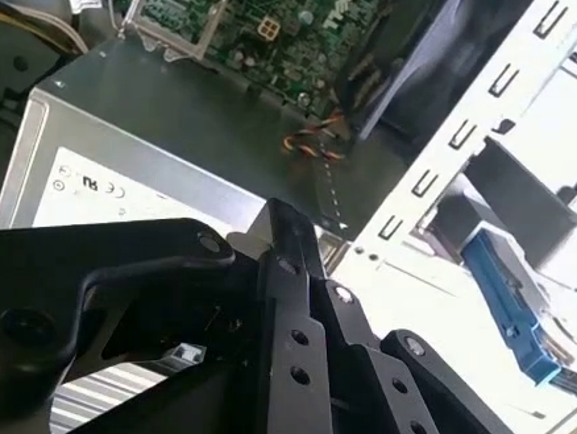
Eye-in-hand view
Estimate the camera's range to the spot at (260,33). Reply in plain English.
The depth is 12.6 inches.
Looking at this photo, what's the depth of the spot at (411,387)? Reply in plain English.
About 3.7 inches from the camera.
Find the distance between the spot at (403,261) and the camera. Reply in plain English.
Roughly 16.7 inches.
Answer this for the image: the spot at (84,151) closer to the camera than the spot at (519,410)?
Yep
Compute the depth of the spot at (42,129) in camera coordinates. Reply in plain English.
About 8.0 inches from the camera.
